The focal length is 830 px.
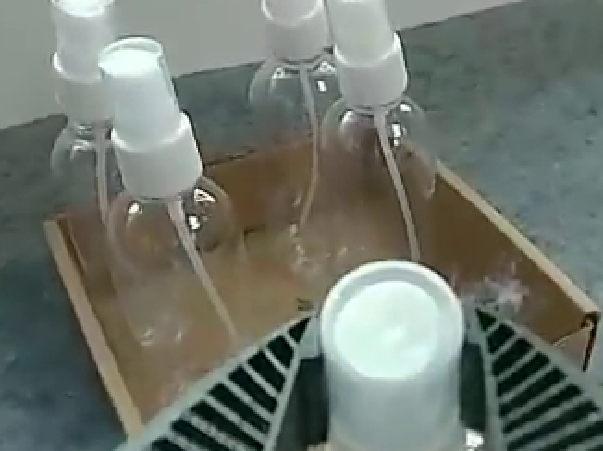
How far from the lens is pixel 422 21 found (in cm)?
63.3

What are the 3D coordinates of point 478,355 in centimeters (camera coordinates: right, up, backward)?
(2.4, -1.8, -11.5)

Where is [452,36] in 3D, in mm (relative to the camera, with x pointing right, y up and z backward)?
(112, 142, -612)

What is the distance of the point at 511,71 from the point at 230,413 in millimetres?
511

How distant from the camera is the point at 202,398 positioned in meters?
0.11

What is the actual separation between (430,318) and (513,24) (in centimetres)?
54.3

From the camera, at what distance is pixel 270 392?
110mm

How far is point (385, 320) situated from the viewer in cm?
12.0

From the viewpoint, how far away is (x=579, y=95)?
0.55 m

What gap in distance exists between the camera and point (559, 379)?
10.6 cm

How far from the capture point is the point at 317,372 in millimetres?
121

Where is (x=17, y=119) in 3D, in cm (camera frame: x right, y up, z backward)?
(-18.6, 7.0, -57.2)

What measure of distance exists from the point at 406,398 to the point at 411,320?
0.01 metres

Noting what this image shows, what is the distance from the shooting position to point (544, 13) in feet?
2.05

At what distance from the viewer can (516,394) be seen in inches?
4.05
